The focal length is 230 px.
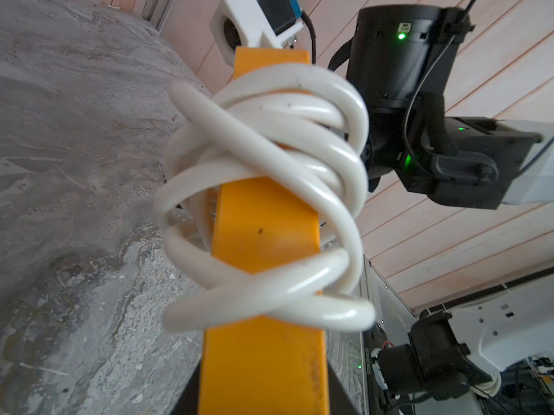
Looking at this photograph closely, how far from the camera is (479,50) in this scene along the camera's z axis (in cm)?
45.8

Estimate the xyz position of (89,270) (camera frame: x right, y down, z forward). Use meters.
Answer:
(-0.154, 0.048, 0.179)

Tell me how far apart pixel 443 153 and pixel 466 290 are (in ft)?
2.13

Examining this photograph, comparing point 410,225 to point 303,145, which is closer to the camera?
point 303,145

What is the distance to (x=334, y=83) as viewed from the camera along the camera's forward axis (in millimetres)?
66

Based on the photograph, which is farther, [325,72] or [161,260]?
[161,260]

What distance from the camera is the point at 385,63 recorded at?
164 mm

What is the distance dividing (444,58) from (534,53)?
463 millimetres

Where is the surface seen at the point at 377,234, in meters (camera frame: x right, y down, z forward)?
(0.267, 0.069, 0.646)

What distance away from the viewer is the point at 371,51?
166 mm

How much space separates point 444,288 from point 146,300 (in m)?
0.75

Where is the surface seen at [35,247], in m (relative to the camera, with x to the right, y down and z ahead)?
(-0.181, 0.028, 0.162)

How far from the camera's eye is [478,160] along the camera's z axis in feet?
0.60

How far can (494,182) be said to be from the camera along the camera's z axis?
188mm

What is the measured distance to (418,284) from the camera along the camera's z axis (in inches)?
26.73

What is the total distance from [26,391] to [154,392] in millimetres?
76

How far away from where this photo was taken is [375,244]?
2.158 ft

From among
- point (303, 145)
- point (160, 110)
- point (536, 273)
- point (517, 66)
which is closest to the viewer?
point (303, 145)

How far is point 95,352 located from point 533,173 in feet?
1.17

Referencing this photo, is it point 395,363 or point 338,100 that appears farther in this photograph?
point 395,363

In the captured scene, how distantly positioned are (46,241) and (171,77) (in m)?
0.36

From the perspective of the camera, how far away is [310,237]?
0.06m

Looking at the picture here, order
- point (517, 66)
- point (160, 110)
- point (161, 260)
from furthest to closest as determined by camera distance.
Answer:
point (517, 66)
point (160, 110)
point (161, 260)
